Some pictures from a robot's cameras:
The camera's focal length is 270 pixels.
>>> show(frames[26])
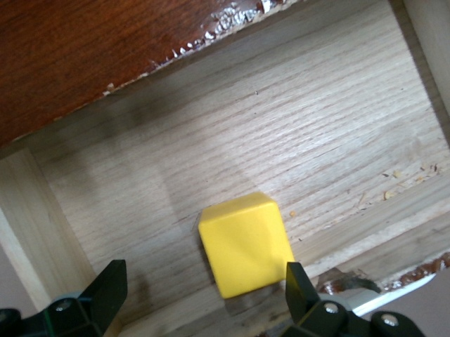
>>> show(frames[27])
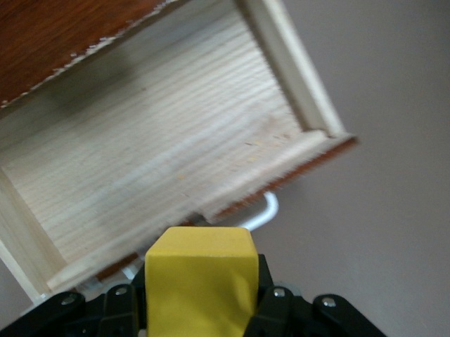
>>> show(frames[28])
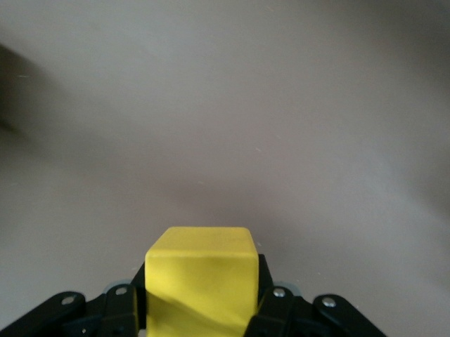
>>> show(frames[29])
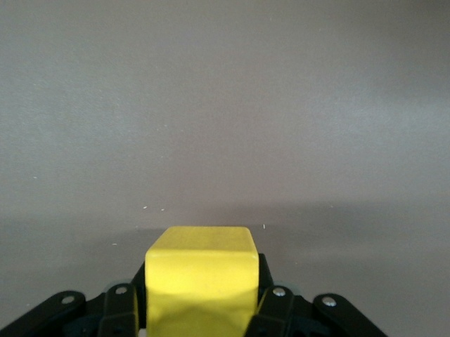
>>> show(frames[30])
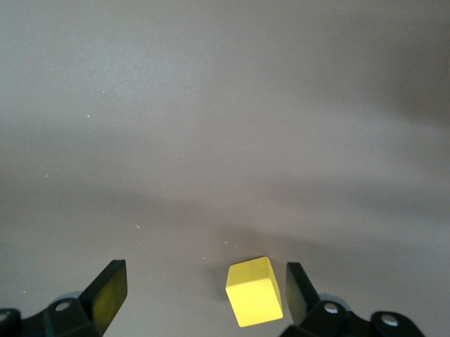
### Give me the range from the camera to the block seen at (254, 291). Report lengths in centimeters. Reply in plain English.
28.1cm, roughly.

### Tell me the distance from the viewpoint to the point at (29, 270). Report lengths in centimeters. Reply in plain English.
I'd estimate 36.3cm.

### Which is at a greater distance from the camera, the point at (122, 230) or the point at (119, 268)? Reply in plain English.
I think the point at (122, 230).

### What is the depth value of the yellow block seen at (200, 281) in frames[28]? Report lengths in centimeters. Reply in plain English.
The camera is 12.0cm from the yellow block seen at (200, 281) in frames[28].

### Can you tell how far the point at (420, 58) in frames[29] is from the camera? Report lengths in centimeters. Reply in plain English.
Close to 21.4cm.

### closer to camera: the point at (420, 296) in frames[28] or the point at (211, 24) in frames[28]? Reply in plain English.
Closer: the point at (211, 24) in frames[28]

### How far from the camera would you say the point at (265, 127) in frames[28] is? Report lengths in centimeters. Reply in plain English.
I'd estimate 39.0cm.

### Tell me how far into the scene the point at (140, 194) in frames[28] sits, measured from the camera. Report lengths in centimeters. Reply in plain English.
The point at (140, 194) in frames[28] sits about 40.0cm away.

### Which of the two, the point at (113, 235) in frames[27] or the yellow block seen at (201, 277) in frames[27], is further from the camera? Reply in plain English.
The point at (113, 235) in frames[27] is the more distant one.

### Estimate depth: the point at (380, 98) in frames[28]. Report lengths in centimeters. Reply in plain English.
Close to 38.8cm.

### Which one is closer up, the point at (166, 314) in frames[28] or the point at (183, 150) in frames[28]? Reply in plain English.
That would be the point at (166, 314) in frames[28].

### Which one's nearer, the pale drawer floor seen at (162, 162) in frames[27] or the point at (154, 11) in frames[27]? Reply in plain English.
The point at (154, 11) in frames[27].

